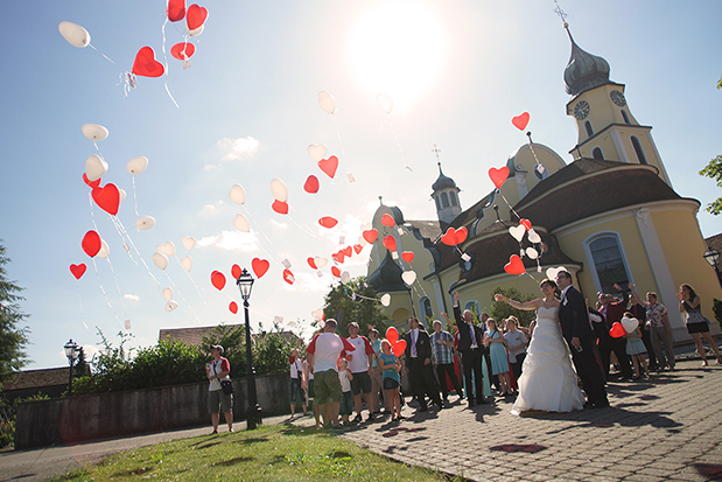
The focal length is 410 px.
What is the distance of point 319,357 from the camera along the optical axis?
26.8 feet

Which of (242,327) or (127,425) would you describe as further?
(242,327)

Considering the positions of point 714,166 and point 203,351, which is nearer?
point 203,351

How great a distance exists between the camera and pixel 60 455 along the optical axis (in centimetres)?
884

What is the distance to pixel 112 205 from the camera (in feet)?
22.5

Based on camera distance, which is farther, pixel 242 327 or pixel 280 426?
pixel 242 327

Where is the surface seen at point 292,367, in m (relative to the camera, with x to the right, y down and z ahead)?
(-2.31, 4.23, 13.86)

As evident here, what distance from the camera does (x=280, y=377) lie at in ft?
50.6

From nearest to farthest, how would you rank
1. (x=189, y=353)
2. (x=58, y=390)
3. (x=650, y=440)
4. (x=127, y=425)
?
(x=650, y=440) < (x=127, y=425) < (x=189, y=353) < (x=58, y=390)

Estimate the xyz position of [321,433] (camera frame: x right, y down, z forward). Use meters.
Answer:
(-0.74, 3.59, 7.72)

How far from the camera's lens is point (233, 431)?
391 inches

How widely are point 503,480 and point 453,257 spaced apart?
31.8 m

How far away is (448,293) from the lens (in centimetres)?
3403

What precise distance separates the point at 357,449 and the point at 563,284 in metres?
4.23

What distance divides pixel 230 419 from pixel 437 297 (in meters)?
27.1

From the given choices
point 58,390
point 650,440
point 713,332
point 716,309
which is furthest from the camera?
point 58,390

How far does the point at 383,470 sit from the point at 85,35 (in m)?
6.72

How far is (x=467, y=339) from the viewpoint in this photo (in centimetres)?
936

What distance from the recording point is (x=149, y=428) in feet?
42.7

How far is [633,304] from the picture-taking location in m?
10.6

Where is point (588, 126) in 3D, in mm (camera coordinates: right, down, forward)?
(19562, -9830, 36040)

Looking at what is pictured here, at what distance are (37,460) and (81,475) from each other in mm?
4442

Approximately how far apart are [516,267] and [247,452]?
824 cm
